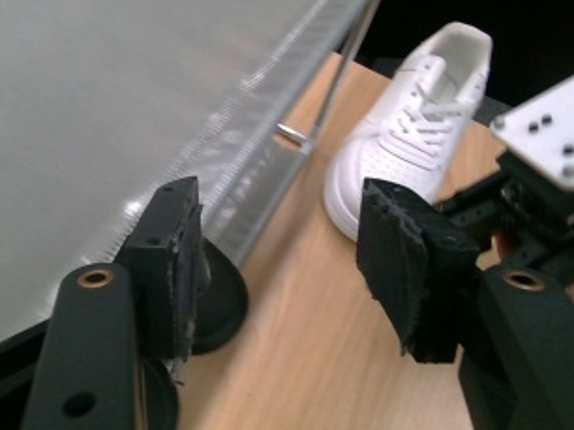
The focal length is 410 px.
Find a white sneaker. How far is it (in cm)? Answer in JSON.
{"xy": [402, 143], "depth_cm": 37.5}
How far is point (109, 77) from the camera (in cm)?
20.2
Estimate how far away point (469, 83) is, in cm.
39.0
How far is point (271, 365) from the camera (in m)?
0.320
